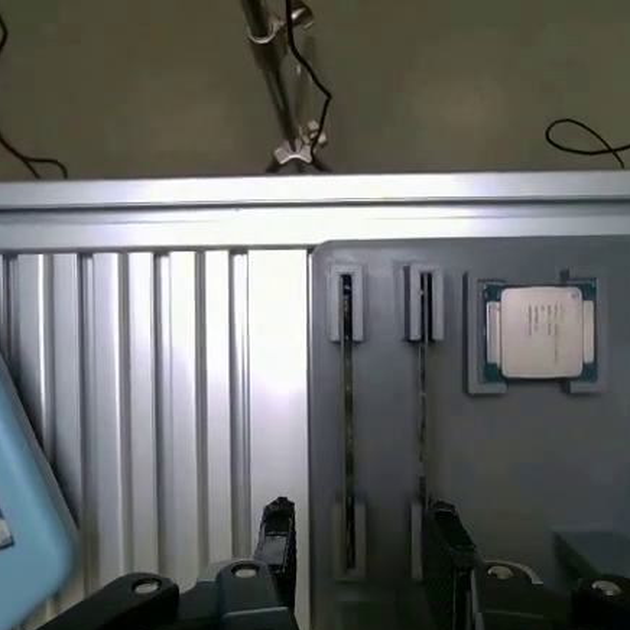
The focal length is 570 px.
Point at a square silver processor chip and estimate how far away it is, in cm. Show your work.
Location: (538, 325)
Edge pixels: (540, 286), (540, 377)
Size in the image = 377 - 286 = 91 px
Real size: about 4.2 cm
Depth = focal length * real size / size in the image = 570 * 4.2 / 91 = 26.3 cm
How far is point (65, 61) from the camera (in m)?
1.14
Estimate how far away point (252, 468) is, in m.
0.28
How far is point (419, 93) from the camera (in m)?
1.12
